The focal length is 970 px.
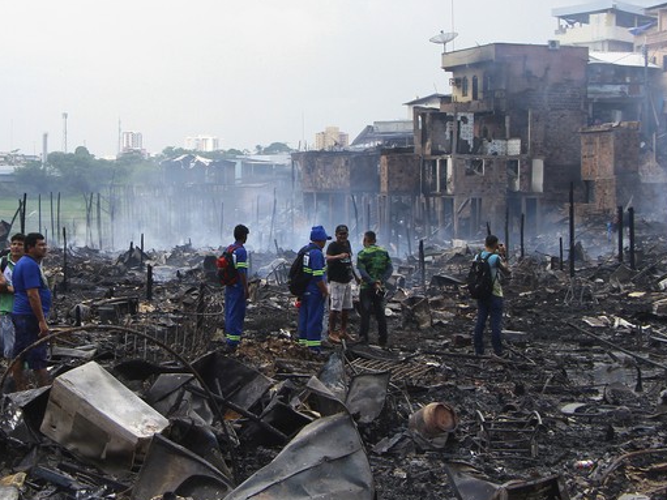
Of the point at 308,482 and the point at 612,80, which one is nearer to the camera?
the point at 308,482

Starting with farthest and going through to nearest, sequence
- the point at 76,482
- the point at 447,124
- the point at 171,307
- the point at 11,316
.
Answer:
the point at 447,124
the point at 171,307
the point at 11,316
the point at 76,482

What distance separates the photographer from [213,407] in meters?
7.11

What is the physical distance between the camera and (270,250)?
45.5 m

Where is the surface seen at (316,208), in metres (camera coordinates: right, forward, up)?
(-0.98, 55.52, 2.40)

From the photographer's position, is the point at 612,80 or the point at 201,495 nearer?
the point at 201,495

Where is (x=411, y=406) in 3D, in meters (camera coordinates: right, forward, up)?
(0.77, 9.73, -1.55)

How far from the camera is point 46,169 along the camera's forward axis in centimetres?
7430

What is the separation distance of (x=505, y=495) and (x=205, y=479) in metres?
2.02

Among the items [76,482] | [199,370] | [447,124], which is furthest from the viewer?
[447,124]

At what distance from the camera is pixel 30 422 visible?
7.41 m

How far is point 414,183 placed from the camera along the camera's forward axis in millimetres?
48328

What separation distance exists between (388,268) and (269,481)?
801cm

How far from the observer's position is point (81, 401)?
7.14m

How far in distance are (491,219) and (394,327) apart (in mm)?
30242

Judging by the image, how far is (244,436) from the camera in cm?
796

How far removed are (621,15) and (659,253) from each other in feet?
158

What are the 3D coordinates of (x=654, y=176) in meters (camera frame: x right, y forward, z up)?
(14.81, 45.36, 3.39)

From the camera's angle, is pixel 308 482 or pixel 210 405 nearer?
pixel 308 482

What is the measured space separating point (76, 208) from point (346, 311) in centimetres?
6160

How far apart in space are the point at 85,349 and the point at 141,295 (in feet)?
30.8

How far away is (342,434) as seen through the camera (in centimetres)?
623

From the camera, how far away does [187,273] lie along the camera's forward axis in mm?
28140
